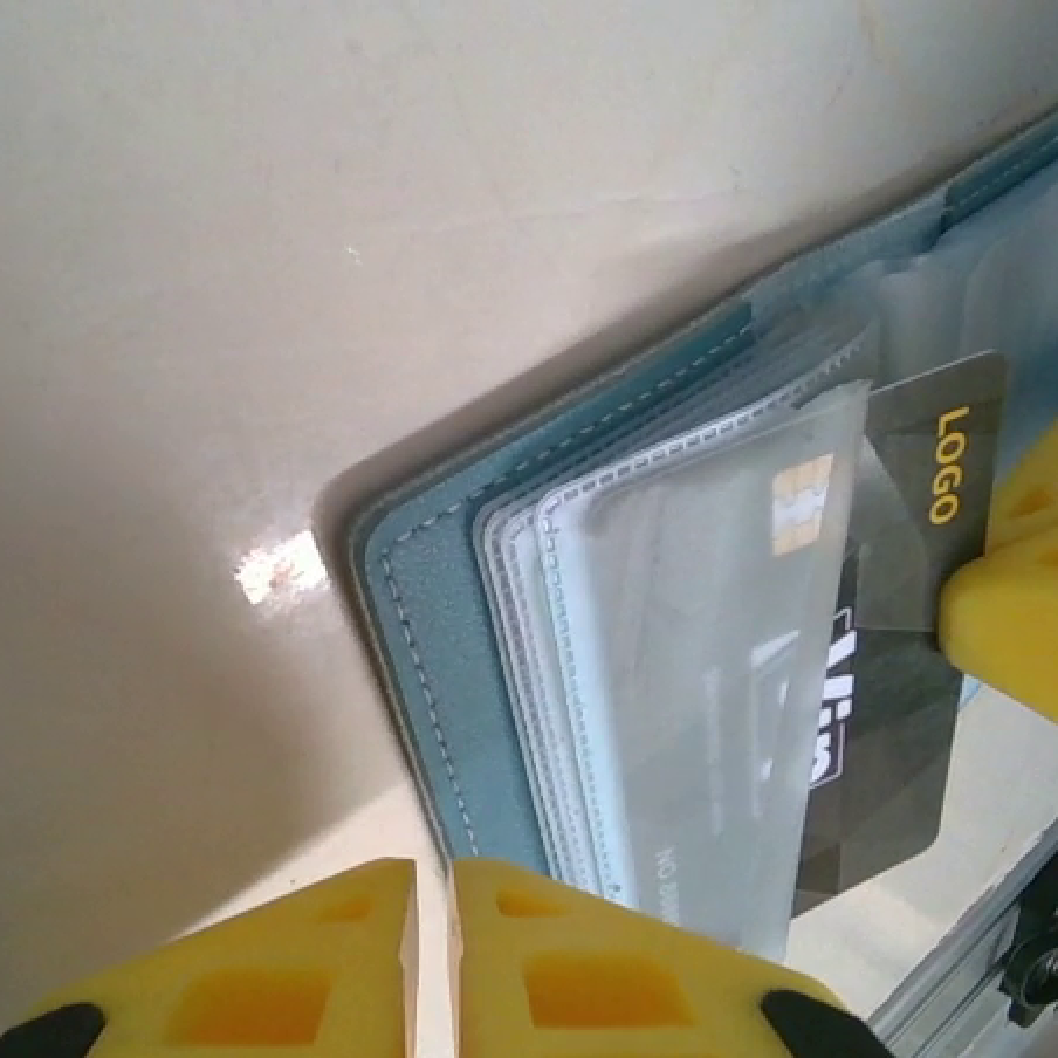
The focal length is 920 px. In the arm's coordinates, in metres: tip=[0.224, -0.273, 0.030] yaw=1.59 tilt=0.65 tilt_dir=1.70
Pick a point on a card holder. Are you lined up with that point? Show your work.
Card holder: pixel (413, 633)
Going straight down, the gripper lands at: (359, 834)
Error right in the image ≈ 0.005 m
Error up in the image ≈ 0.025 m
Image right, in the arm's axes = (cos(yaw), sin(yaw)) = (cos(1.59), sin(1.59)) = (-0.019, 1.000)
Image up, in the arm's axes = (-sin(yaw), cos(yaw)) = (-1.000, -0.019)
Move = error right × image right + error up × image up = 0.005 × (-0.019, 1.000) + 0.025 × (-1.000, -0.019) = (-0.025, 0.005) m
Target = tip + move = (0.224, -0.273) + (-0.025, 0.005) = (0.199, -0.268) m
Length of the move = √((-0.025)² + 0.005²) = 0.025 m
Lined up (within 0.02 m)? 0.025 ≥ 0.02, so no
